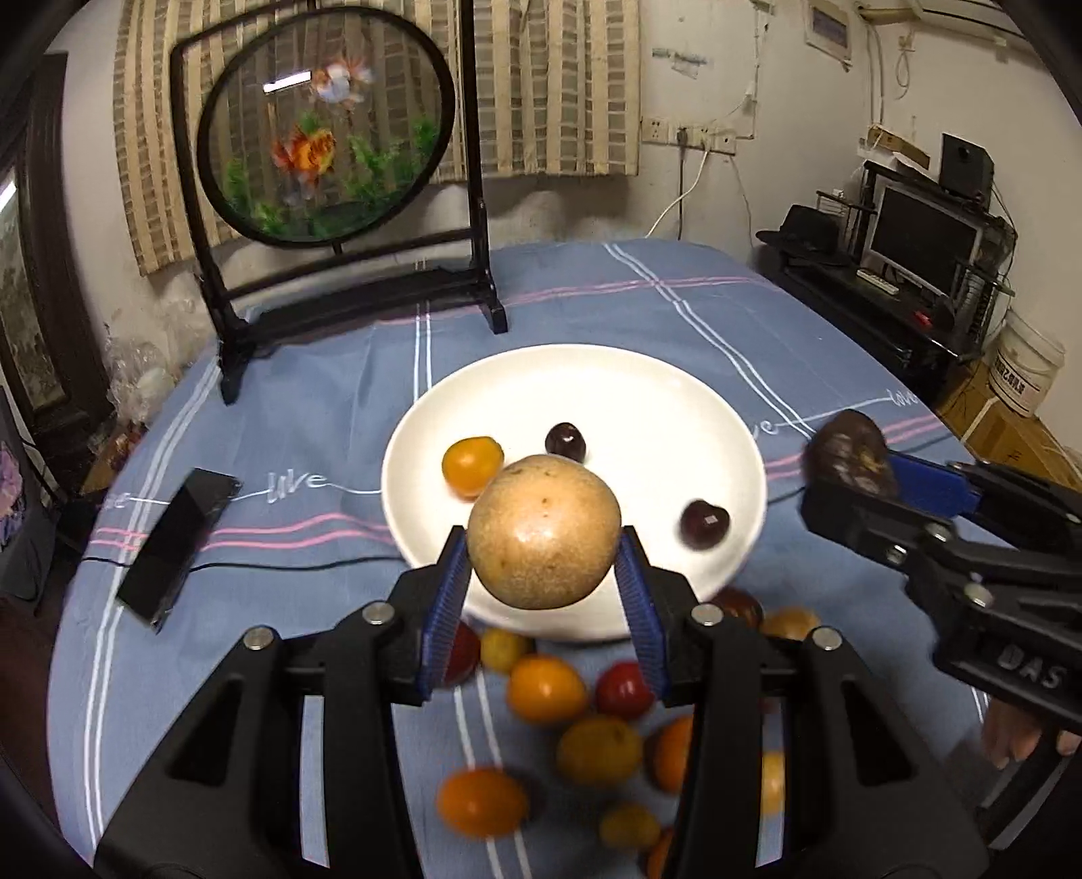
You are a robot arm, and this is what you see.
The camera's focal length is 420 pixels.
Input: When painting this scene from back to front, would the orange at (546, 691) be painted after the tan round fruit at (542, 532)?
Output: no
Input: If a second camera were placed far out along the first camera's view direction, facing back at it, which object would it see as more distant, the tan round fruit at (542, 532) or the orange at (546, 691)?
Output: the tan round fruit
